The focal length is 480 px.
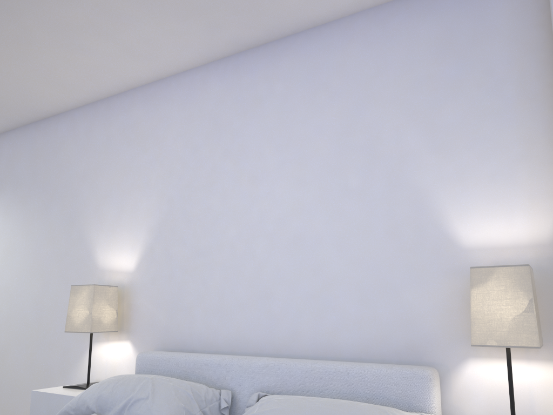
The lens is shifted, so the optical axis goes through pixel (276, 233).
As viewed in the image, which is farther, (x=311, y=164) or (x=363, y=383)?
(x=311, y=164)

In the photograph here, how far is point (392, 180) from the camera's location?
85.1 inches

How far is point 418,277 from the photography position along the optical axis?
2039 mm

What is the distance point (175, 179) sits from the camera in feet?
9.42

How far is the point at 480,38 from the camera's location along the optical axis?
205 cm

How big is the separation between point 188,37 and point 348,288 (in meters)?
1.60

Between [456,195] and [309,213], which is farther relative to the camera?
[309,213]

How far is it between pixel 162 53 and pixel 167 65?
0.13 m

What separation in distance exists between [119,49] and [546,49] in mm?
2162

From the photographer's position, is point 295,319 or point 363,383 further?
point 295,319

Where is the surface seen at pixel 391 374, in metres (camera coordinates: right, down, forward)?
(0.45, 0.55, 1.87)

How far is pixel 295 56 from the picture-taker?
2.55 meters

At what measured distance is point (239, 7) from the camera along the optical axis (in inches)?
92.5

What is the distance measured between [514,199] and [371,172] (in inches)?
24.3

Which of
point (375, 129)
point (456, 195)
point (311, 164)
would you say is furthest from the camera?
point (311, 164)

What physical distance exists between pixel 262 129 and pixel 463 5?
1.11 m

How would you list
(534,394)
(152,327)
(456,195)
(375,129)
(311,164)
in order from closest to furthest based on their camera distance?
(534,394) → (456,195) → (375,129) → (311,164) → (152,327)

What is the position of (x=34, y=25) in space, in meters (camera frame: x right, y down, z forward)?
(-1.27, -1.09, 2.50)

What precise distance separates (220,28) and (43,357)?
8.03 feet

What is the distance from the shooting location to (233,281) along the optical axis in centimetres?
254

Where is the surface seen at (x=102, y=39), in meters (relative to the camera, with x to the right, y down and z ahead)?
(-0.95, -1.06, 2.63)

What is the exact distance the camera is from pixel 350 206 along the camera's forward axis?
2249 mm

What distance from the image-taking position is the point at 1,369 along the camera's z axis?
3.51m
